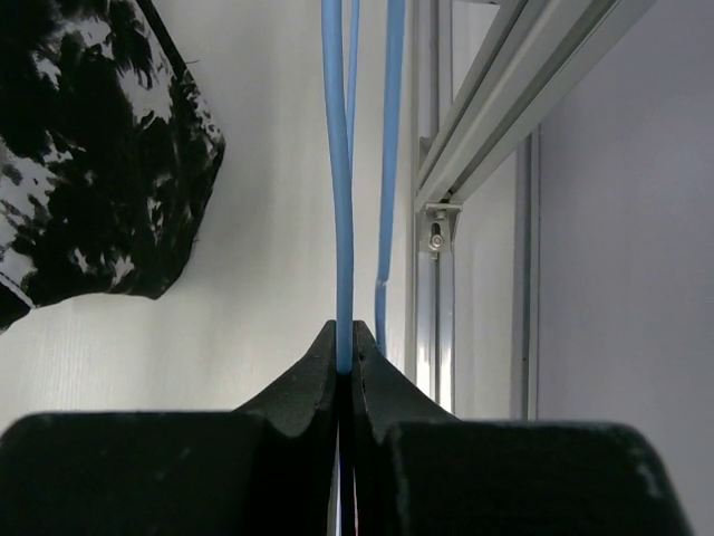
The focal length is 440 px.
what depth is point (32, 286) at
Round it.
20 cm.
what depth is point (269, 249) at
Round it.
47 cm.
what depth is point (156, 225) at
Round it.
34 cm.
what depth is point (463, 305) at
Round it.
47 cm.
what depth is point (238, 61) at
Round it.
50 cm.
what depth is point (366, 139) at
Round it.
49 cm.
